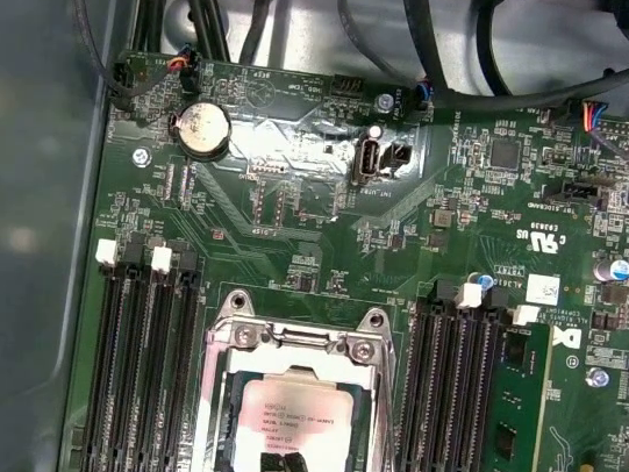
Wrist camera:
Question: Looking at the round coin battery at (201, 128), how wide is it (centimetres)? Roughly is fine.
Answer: 2 cm wide.

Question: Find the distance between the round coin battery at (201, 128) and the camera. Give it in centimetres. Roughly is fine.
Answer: The depth is 18 cm.

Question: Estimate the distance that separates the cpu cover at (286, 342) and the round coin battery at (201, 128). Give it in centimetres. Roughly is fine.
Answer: Roughly 9 cm in a straight line.

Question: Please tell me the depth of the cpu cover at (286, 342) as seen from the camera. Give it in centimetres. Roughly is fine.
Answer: Close to 18 cm.

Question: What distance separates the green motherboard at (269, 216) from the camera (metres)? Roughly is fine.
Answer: It's 0.19 m away.

